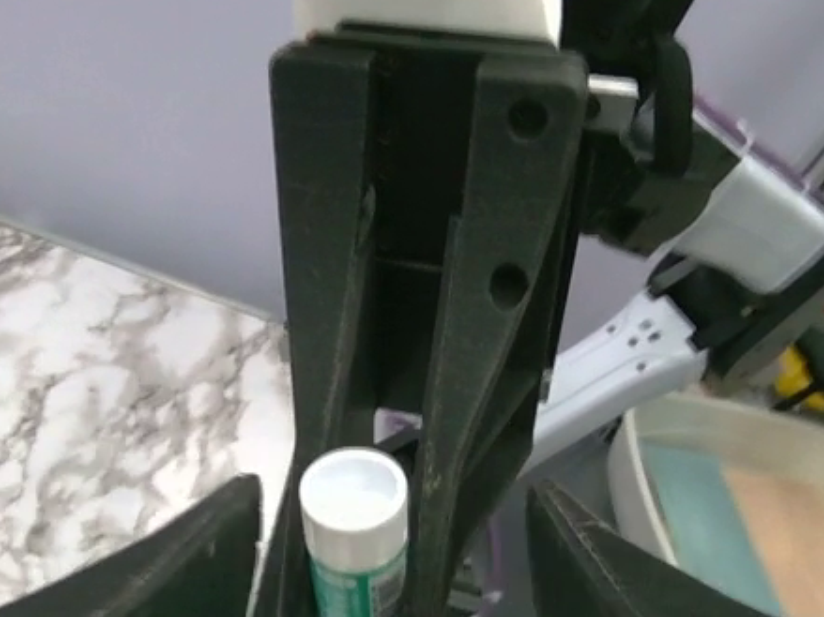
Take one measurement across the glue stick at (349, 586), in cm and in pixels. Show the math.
True size ~ 1.7 cm
Edge pixels: (314, 586), (402, 586)
Apparent size = 402 - 314 = 88 px
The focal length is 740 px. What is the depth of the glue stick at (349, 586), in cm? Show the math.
Distance from the camera = focal length * true size / apparent size = 740 * 1.7 / 88 = 14.3 cm
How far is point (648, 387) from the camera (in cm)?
48.4
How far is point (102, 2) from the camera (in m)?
0.586
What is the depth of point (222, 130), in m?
0.656
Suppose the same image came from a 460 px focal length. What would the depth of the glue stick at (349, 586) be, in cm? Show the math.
Distance from the camera = focal length * true size / apparent size = 460 * 1.7 / 88 = 8.9 cm
